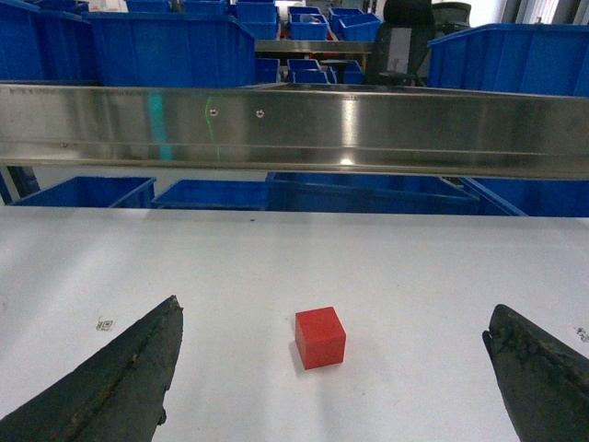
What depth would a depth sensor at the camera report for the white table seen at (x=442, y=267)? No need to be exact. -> Approximately 45cm.
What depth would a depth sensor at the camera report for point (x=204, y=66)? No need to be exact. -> Approximately 89cm.
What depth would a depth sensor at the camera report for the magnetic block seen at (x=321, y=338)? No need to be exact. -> Approximately 30cm.
